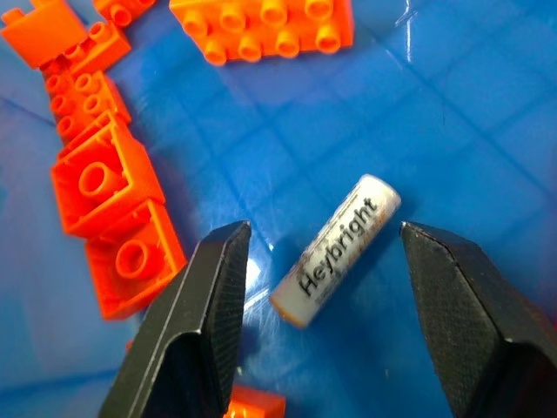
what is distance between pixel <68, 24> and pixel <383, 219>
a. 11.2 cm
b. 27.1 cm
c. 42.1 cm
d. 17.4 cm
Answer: d
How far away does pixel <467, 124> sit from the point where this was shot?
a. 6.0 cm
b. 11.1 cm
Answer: b
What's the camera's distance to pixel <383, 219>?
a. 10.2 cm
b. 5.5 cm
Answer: a
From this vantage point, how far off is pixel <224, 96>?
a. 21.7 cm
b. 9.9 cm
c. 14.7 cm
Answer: c
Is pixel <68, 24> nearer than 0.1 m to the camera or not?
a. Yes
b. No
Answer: b
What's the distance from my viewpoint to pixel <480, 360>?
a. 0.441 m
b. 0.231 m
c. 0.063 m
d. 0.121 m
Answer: c
